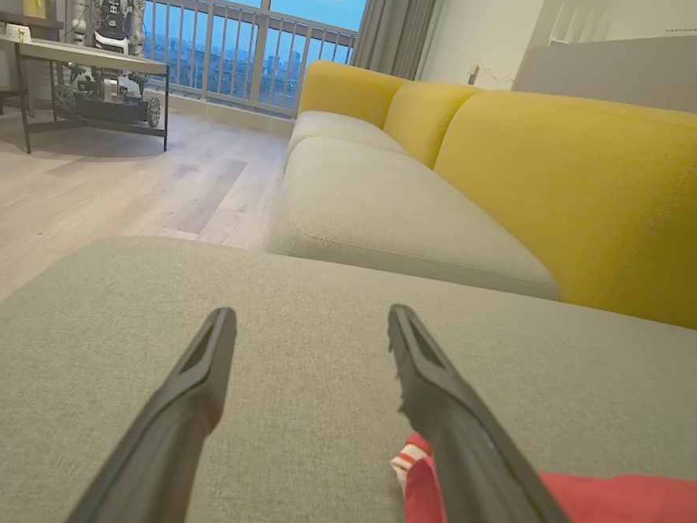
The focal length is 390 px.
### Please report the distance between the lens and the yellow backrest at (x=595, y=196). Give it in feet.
2.7 ft

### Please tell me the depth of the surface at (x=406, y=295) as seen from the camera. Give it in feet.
1.5 ft

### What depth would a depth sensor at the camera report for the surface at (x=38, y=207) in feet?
4.0 ft

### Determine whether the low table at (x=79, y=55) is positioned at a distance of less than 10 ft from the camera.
Yes

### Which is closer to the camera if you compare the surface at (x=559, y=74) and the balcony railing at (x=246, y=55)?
The surface at (x=559, y=74)

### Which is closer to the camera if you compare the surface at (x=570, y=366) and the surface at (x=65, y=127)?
The surface at (x=570, y=366)

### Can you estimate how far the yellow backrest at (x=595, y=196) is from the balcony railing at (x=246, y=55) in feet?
12.2 ft

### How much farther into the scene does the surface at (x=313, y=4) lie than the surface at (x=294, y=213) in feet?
9.4 ft

